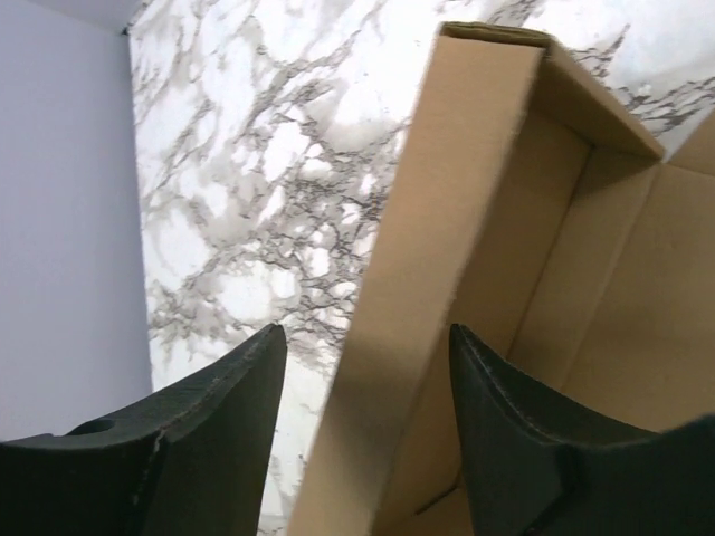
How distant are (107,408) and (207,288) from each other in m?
0.216

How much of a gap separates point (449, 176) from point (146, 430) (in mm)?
83

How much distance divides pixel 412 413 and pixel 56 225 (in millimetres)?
558

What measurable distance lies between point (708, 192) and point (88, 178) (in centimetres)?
61.6

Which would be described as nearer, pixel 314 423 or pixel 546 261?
pixel 546 261

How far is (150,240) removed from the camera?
0.548 meters

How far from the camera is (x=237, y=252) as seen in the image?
0.425 meters

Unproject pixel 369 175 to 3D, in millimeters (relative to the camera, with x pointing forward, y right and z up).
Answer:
(318, 8, 60)

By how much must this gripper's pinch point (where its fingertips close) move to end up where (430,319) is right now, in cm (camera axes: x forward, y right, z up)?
(-2.8, 1.6, 0.7)

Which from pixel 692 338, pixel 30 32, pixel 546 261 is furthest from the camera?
pixel 30 32

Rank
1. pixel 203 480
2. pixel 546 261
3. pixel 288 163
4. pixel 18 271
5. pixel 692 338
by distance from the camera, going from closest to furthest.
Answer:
1. pixel 203 480
2. pixel 692 338
3. pixel 546 261
4. pixel 288 163
5. pixel 18 271

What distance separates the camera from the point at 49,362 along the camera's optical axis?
0.524m

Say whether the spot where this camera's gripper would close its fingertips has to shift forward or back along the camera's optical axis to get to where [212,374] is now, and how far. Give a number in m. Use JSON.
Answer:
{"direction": "back", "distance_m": 0.046}

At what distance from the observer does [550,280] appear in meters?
0.228

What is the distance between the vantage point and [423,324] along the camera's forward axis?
0.403ft

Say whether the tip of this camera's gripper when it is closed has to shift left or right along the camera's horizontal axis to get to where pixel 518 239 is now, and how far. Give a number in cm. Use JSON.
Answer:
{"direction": "right", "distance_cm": 6.3}

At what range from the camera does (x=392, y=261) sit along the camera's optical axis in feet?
0.421

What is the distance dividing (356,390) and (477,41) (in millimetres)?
95

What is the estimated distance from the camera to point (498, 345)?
0.225m

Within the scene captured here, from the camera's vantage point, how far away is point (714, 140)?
184 millimetres

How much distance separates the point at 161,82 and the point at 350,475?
0.518m

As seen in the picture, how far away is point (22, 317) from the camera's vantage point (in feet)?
1.694

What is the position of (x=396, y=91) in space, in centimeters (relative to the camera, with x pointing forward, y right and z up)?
(30.3, 2.5, 11.1)

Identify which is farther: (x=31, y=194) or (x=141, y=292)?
(x=141, y=292)

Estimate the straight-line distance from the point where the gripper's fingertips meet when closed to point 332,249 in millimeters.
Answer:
196

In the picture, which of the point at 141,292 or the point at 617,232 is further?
the point at 141,292

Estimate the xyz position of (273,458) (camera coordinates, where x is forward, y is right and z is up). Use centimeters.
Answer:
(38.4, -6.6, -15.0)
